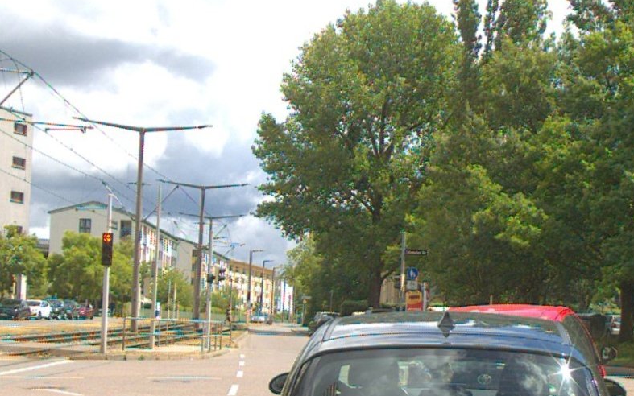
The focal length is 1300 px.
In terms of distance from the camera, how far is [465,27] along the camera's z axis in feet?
264

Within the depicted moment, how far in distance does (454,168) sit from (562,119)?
696 cm

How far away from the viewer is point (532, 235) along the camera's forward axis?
142ft

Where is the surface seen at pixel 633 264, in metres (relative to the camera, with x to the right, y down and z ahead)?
(9.25, 1.83, 37.51)

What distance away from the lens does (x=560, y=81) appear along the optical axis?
162 ft

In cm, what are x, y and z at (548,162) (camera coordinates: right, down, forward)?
(816, -119, 4581)

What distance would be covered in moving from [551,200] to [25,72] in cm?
2009

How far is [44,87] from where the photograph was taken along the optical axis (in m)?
34.1

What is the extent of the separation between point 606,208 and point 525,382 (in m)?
39.4

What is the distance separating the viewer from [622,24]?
4828 centimetres

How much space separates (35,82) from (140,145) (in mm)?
29543

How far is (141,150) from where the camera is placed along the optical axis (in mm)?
63655

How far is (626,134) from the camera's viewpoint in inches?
1501

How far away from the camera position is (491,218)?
45.1 metres

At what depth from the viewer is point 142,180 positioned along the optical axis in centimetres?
6354

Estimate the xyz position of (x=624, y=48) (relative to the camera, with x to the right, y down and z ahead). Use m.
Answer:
(9.63, -4.46, 40.61)

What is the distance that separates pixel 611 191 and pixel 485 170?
5.06m
